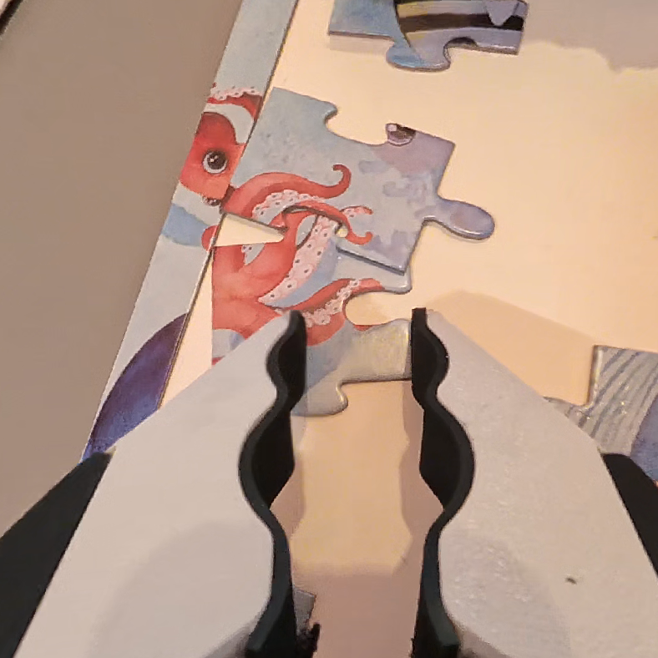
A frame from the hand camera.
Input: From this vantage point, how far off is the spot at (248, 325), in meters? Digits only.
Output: 0.160
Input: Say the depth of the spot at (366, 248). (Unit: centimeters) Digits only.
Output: 16.1
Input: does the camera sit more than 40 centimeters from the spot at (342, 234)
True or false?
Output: False.
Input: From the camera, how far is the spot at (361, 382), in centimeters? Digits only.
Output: 15.3
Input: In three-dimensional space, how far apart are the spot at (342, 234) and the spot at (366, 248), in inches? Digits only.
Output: 0.3
